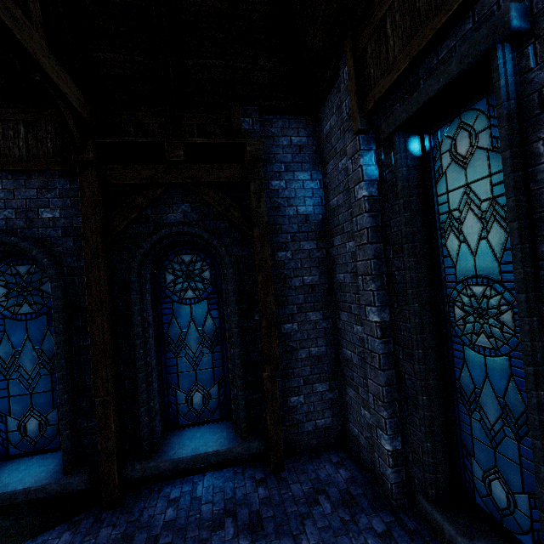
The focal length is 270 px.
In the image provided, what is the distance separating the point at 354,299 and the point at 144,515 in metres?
4.95

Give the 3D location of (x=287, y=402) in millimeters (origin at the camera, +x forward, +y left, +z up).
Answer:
(5578, -322, -2676)

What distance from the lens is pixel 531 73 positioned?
2.15 meters

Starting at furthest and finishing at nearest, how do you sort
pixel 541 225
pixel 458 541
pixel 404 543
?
pixel 404 543
pixel 458 541
pixel 541 225

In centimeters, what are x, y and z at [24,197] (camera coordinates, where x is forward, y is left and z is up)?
(485, 442, 133)

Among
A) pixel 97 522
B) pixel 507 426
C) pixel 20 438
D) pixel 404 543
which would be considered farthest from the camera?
pixel 20 438

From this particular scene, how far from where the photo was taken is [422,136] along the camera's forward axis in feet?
11.7

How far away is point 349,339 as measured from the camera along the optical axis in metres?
5.22

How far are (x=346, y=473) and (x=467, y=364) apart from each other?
3.21m

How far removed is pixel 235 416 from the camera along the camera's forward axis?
532cm

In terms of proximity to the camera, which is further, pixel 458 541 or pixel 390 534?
pixel 390 534

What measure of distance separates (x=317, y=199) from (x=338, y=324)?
270 cm

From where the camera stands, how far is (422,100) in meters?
3.05

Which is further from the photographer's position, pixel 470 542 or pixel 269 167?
pixel 269 167

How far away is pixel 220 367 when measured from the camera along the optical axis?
5750 mm

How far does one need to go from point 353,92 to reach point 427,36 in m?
1.45

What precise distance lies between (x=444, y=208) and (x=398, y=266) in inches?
38.1

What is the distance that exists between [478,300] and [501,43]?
2.37m

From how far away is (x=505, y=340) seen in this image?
2758 mm

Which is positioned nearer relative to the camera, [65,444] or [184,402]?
[65,444]

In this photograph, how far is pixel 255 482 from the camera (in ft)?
16.0

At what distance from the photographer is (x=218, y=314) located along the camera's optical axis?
5.78 meters

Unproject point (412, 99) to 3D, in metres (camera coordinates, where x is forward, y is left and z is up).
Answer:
(3.20, -1.66, 2.04)
